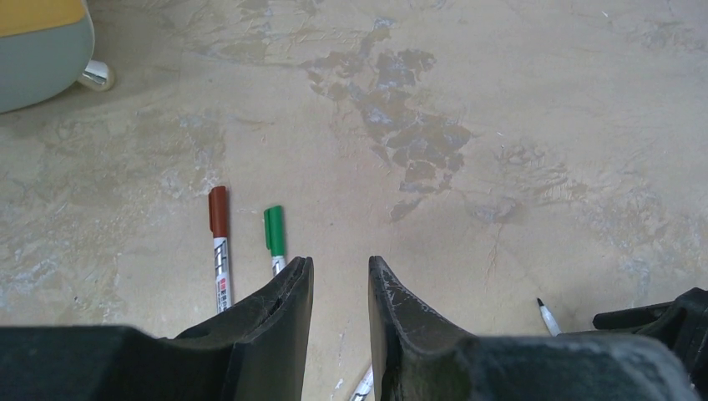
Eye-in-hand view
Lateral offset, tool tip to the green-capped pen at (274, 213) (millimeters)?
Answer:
left 62 mm
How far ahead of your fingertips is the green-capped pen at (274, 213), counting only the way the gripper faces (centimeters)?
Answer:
11.0 cm
